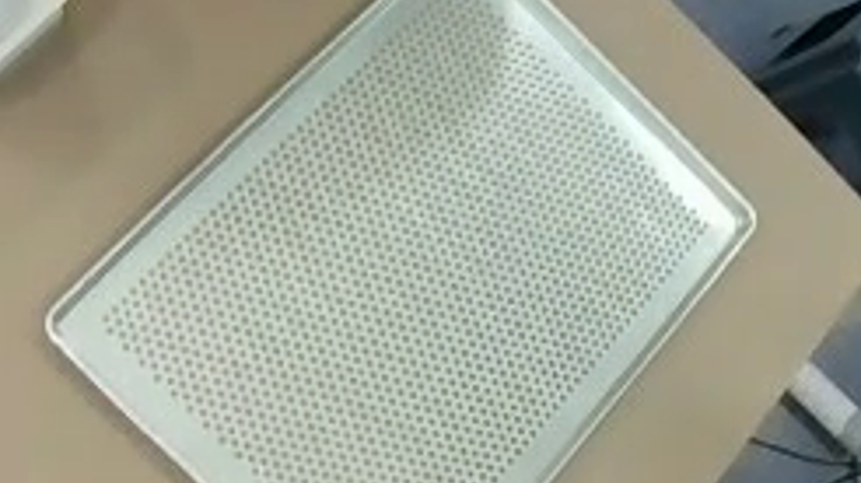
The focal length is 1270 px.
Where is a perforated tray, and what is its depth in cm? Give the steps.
Pixel: (379, 313)
Edges: (249, 120), (576, 447)
Size in the image = √((576 − 249)² + (447 − 120)²) = 462 px
Actual size ≈ 30.6 cm
Depth = focal length × actual size ÷ size in the image = 1270 × 30.6 ÷ 462 = 84.1 cm
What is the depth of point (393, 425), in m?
0.803
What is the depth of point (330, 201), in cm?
82.3
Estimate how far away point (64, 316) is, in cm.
75.1
